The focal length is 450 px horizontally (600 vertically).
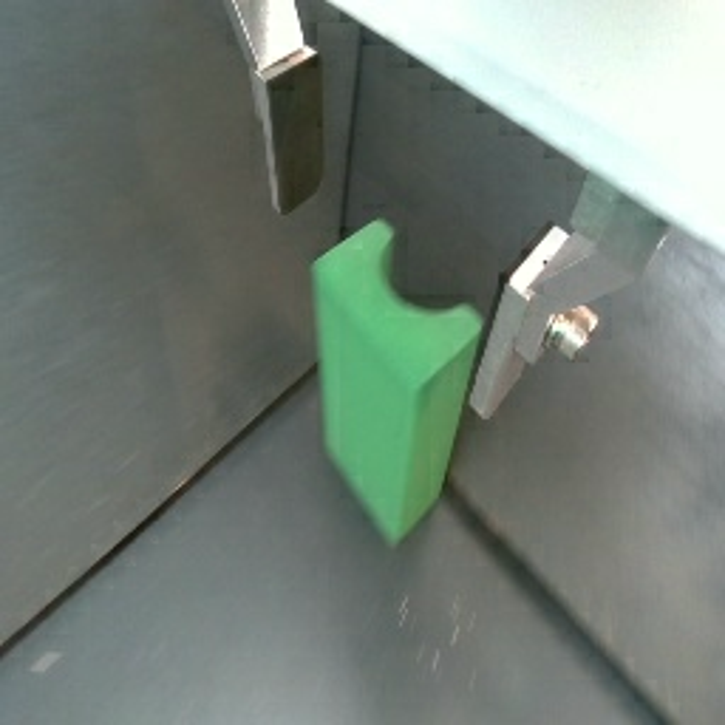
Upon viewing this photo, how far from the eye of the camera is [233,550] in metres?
0.222

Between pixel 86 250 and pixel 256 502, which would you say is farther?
pixel 256 502

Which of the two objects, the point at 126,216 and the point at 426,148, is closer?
the point at 126,216

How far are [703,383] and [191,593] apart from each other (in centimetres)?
23.7

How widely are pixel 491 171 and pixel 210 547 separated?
0.668 ft

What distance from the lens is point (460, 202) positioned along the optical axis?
0.237 metres

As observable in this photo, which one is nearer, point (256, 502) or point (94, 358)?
point (94, 358)

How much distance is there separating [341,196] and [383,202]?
29 mm

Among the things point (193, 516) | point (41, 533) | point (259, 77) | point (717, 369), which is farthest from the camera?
point (193, 516)

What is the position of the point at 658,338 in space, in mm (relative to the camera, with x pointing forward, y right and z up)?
(188, 130, 9)

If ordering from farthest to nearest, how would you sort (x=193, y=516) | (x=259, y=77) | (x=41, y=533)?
(x=193, y=516) → (x=41, y=533) → (x=259, y=77)

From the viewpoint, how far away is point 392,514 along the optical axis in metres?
0.210

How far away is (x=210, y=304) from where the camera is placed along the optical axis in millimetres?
234

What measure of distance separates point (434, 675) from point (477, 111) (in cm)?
21.1

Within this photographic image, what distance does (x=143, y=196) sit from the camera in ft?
0.709

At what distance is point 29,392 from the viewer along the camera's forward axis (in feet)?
0.641

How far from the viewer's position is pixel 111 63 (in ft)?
0.682

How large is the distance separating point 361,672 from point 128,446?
137 millimetres

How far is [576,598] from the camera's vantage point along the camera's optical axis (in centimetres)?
19.8

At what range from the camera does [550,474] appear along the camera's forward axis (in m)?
0.206

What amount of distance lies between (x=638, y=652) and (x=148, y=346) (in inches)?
9.65

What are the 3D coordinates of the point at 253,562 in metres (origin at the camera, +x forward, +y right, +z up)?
(0.220, -0.050, -0.073)

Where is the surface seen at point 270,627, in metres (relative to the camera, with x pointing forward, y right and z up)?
(0.206, -0.039, -0.092)
